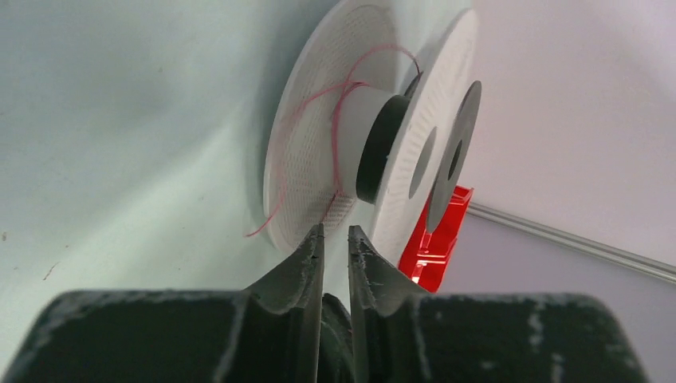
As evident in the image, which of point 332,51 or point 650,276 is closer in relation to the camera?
point 332,51

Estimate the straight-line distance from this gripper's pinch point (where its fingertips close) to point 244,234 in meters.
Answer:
0.076

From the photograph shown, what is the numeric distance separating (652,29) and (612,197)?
397 mm

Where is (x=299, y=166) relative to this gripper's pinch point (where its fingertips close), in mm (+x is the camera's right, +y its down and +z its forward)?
(-26, -36, 79)

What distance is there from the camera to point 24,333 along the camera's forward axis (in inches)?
4.39

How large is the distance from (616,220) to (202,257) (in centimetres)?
94.7

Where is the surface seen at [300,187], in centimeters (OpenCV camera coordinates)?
(-2.8, -0.3, 23.9)

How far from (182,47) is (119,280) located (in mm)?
95

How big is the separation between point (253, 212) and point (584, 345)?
0.186 meters

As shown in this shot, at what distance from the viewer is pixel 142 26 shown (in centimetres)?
11.4

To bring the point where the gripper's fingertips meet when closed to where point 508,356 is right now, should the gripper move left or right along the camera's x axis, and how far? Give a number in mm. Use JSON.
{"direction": "right", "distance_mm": 17}

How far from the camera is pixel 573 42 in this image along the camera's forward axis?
52.9 centimetres

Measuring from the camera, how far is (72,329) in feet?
0.106

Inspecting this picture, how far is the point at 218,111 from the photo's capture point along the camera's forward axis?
0.155 m

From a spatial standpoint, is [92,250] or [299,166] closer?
[92,250]

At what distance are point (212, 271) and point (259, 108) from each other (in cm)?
9.2

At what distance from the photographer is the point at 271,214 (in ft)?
0.699

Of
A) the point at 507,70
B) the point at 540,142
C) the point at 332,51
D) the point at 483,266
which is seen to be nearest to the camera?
the point at 332,51

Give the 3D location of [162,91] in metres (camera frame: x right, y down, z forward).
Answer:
(-0.067, -0.038, 0.128)

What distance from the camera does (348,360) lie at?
0.198 metres

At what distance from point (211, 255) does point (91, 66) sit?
0.348 feet

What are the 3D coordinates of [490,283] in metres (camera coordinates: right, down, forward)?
(0.399, 0.244, 0.908)

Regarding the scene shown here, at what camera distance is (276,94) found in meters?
0.188

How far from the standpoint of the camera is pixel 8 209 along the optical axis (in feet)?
0.320

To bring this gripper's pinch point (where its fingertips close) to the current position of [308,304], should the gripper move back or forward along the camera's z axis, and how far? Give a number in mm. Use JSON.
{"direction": "back", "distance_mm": 72}

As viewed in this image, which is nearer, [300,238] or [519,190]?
[300,238]

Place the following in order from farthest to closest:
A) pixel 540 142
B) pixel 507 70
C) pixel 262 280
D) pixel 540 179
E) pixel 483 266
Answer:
pixel 483 266, pixel 540 179, pixel 540 142, pixel 507 70, pixel 262 280
